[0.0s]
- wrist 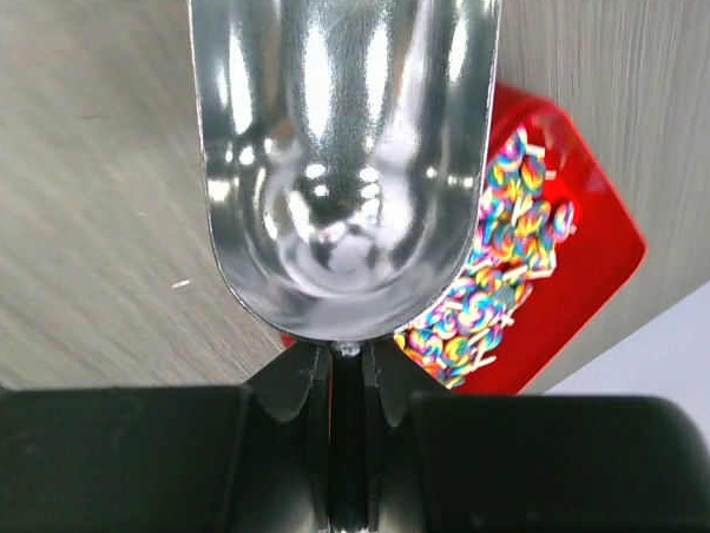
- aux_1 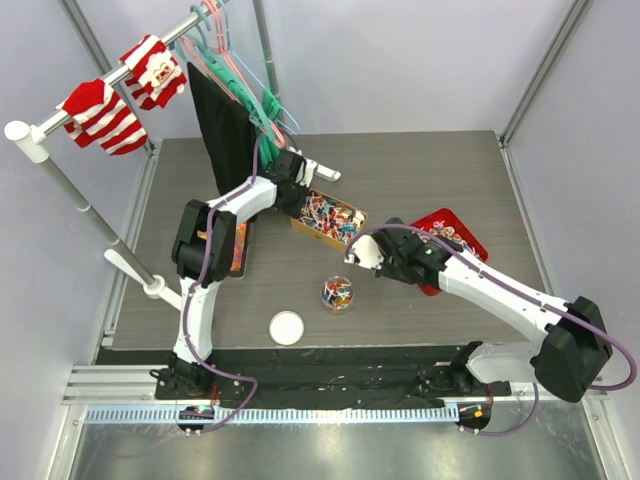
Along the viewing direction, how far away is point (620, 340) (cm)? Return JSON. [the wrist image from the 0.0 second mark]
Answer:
{"value_cm": 51.1}
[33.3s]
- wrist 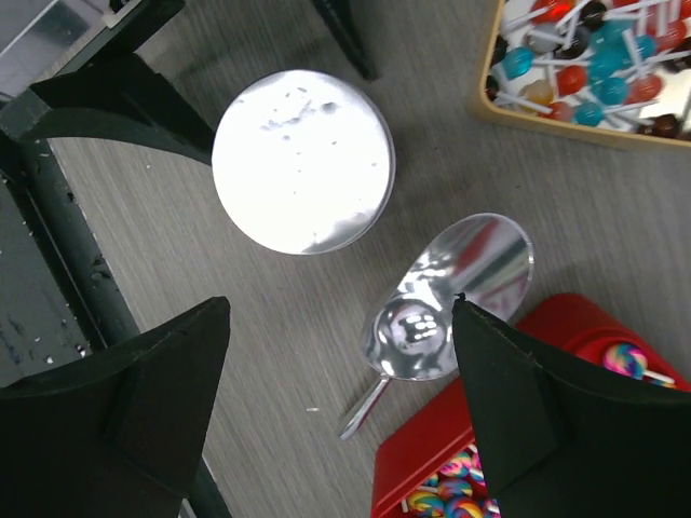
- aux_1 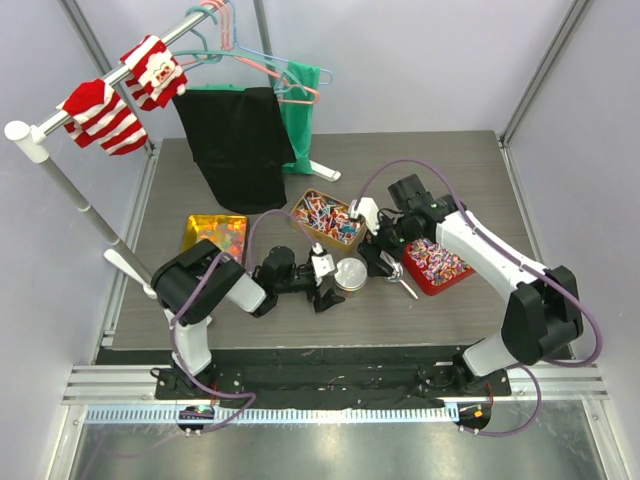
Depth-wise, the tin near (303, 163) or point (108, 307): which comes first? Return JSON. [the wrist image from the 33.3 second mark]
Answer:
{"value": "tin near (303, 163)"}
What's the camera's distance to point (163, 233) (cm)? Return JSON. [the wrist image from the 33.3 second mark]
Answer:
{"value_cm": 27.4}
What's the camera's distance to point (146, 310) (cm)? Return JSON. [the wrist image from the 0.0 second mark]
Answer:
{"value_cm": 23.4}
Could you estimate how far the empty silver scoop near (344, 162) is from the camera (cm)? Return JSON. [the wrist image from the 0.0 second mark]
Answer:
{"value_cm": 10.6}
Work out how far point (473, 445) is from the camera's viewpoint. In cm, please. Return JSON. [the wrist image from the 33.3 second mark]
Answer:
{"value_cm": 27.5}
